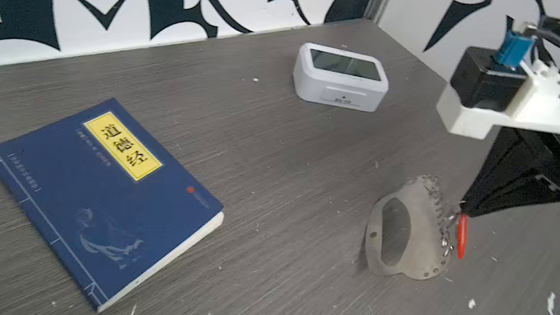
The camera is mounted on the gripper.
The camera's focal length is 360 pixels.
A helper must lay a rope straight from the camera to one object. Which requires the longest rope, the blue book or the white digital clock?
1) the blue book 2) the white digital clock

2

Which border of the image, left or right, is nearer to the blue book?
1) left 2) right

1

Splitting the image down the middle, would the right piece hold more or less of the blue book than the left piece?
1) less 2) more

1

